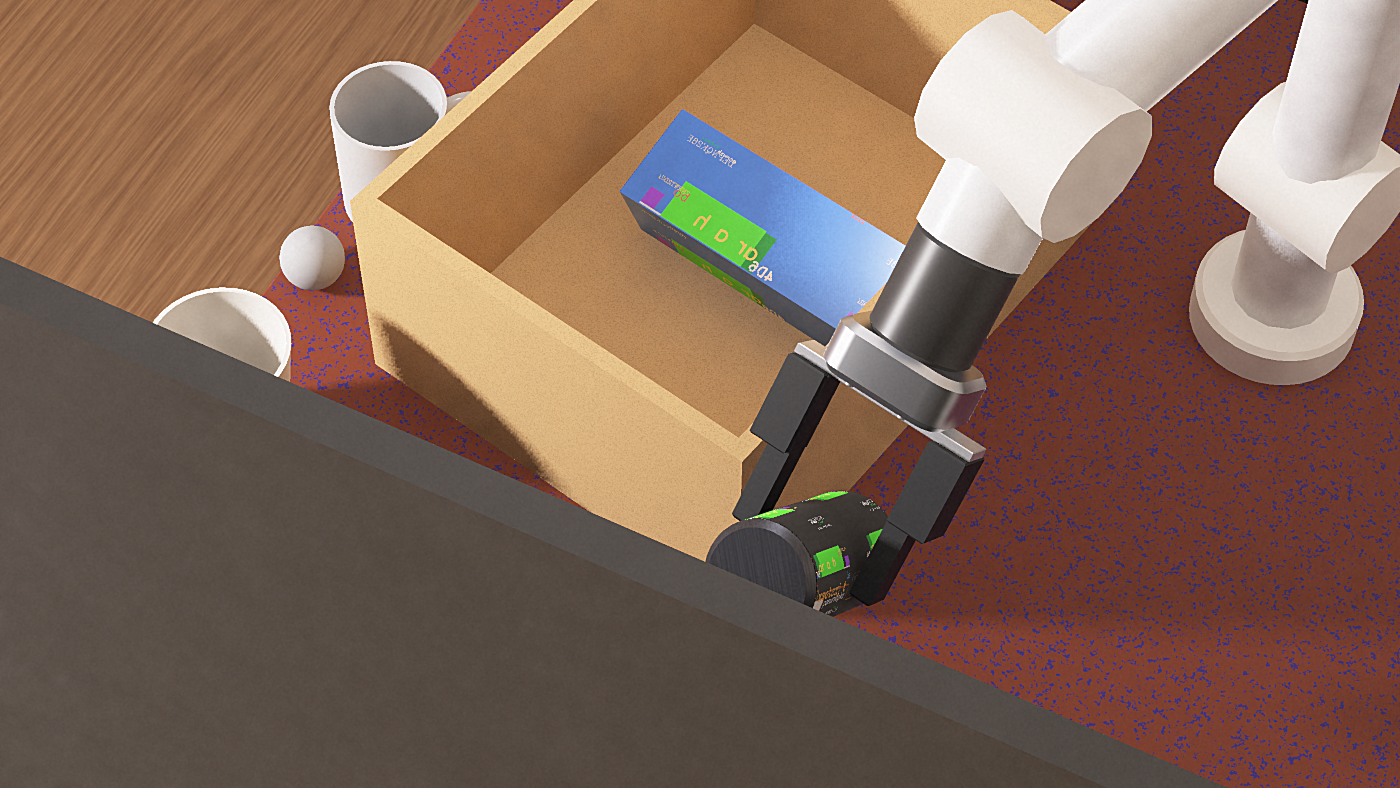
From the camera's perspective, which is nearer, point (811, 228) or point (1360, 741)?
point (1360, 741)

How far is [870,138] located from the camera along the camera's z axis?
190.3cm

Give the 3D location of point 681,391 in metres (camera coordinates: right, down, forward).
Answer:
(-0.012, -0.002, 1.781)

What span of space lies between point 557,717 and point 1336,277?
80.3cm

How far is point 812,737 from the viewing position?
1.090 m

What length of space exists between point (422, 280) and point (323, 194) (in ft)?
4.438

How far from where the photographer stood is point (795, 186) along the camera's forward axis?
1.773 m

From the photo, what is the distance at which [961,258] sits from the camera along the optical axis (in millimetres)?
1417

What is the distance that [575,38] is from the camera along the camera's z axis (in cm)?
175.4

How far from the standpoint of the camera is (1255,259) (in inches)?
68.47

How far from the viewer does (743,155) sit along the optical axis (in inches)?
70.37

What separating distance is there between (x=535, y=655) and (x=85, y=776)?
493 mm

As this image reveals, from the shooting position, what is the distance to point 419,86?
1828mm

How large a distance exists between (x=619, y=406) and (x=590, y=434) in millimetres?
57

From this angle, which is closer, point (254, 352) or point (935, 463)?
point (935, 463)

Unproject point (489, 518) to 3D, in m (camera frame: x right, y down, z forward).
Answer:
(-0.082, 0.049, 1.076)

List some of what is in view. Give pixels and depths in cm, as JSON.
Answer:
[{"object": "ball", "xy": [312, 258], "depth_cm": 179.6}, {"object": "box", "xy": [758, 228], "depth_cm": 176.8}]

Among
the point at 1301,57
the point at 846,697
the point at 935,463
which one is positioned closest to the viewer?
the point at 846,697
